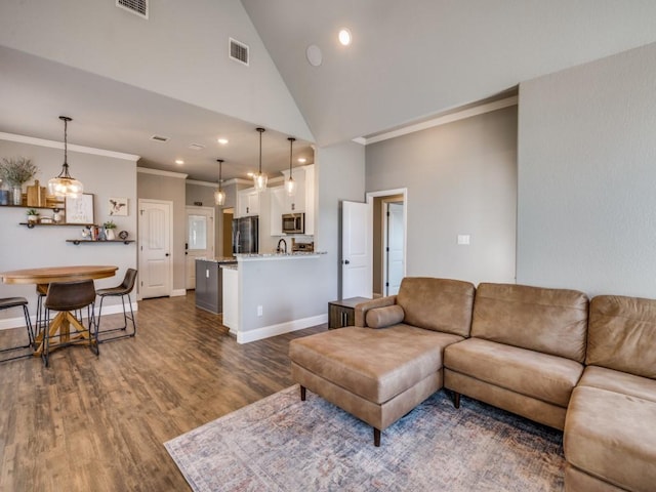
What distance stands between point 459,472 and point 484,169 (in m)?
3.60

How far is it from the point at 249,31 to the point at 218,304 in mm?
4035

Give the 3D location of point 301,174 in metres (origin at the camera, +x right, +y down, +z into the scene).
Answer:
(-0.48, -1.30, 5.66)

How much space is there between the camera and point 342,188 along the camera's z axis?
5184 mm

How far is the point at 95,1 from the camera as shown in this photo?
8.96ft

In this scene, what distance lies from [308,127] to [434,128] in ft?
6.18

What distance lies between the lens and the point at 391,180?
521 cm

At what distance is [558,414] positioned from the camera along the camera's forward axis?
190 cm

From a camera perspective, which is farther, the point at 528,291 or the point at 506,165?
the point at 506,165

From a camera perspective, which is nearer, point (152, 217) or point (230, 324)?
point (230, 324)

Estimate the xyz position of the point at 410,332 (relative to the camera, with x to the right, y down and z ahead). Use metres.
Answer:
(0.74, 0.77, 2.77)

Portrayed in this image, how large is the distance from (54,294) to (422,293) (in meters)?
3.80

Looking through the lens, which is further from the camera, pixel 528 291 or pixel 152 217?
pixel 152 217

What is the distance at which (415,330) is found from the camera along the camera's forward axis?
9.37ft

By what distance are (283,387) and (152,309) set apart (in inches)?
164

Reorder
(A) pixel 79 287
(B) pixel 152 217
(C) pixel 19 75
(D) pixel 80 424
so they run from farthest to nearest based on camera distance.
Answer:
(B) pixel 152 217, (A) pixel 79 287, (C) pixel 19 75, (D) pixel 80 424

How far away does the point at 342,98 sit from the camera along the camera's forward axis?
154 inches

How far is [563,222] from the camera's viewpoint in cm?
257

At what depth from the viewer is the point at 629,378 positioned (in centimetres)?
192

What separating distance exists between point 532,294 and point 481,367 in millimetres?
802

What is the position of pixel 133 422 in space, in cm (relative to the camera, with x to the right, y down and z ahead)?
(-139, 126, 221)

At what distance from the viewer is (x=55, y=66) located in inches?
104

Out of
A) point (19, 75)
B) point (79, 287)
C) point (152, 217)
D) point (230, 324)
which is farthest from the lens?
point (152, 217)
